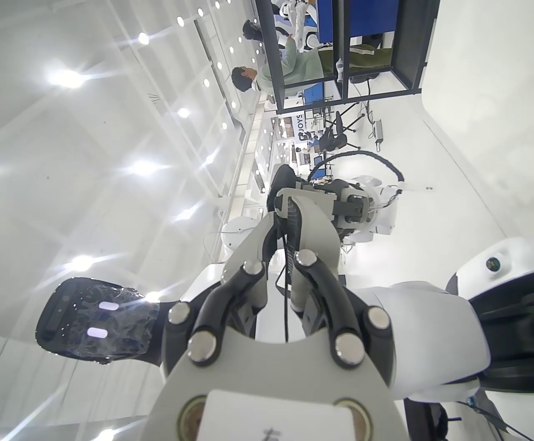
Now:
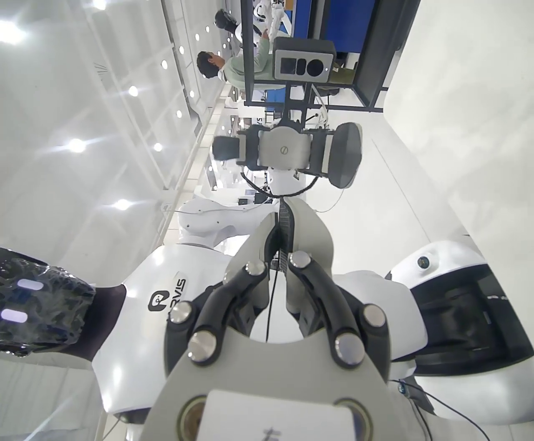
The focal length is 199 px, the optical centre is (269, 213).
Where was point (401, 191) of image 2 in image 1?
[469, 176]
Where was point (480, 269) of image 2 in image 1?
out of view
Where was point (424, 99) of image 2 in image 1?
[462, 89]
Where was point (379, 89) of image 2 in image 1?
[421, 66]
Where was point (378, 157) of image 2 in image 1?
[437, 139]
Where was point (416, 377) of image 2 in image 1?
[487, 392]
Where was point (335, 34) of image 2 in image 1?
[366, 16]
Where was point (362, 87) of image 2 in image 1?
[402, 68]
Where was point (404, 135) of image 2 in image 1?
[445, 130]
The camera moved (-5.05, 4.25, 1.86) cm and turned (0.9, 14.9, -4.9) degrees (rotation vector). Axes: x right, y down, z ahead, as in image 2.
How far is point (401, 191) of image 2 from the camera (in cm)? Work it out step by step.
Match in image 1: (469, 176)
Lens distortion: too large to triangulate
Depth by eye ~ 139.8 cm
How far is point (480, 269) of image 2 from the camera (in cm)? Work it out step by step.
Match in image 1: out of view, so can't triangulate
Depth by eye ~ 59.9 cm
